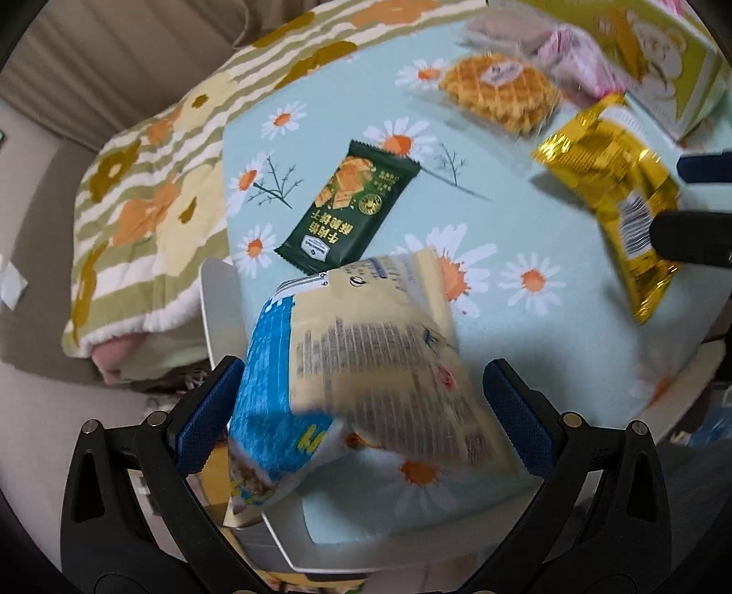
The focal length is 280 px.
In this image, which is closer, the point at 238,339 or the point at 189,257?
the point at 238,339

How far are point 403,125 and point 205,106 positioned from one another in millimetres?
880

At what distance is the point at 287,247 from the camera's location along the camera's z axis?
17.6 centimetres

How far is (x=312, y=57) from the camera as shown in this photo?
1.935 ft

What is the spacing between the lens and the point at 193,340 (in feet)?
1.925

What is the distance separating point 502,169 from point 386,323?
0.131m

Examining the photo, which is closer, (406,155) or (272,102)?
(406,155)

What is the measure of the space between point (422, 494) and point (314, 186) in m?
0.207

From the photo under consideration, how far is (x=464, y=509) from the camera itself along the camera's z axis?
9.9 cm

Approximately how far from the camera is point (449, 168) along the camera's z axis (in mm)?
166

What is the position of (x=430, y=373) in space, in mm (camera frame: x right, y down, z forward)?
(21, 30, 86)

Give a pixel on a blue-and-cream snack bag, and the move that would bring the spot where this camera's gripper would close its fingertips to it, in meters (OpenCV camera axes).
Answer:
(366, 379), offset (0.000, -0.007, -0.055)

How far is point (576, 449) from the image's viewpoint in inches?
1.93

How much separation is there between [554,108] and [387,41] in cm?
20.9

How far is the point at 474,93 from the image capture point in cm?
15.2

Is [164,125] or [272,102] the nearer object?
[272,102]

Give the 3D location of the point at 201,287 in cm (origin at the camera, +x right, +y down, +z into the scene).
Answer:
(-9.8, 0.4, 14.7)

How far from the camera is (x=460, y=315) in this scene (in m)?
0.140
